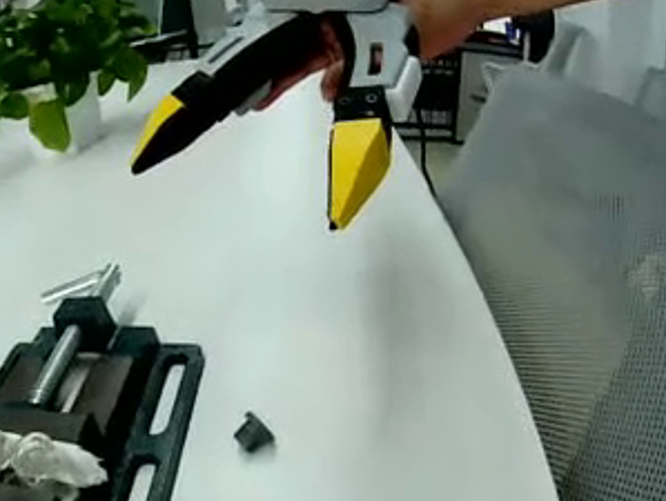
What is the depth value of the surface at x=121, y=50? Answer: 66.0cm.
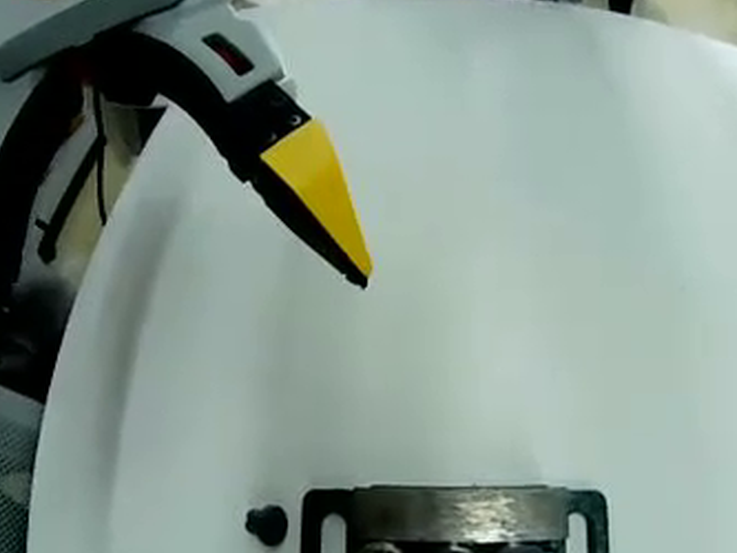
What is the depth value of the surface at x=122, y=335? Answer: 26.2cm.
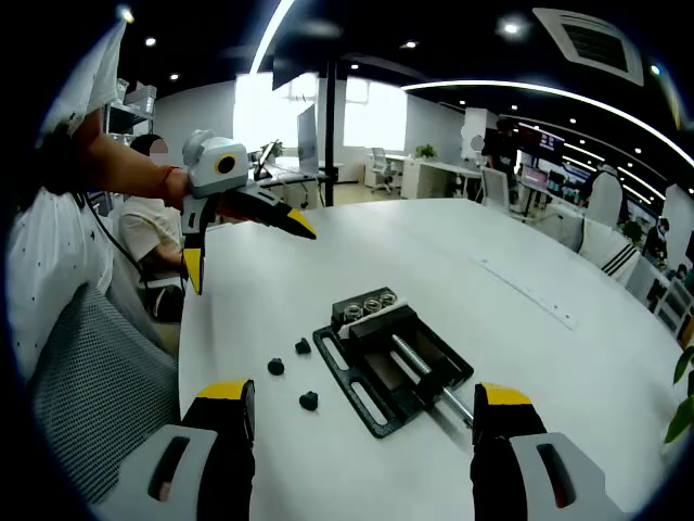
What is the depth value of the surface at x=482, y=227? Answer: 69.1cm.
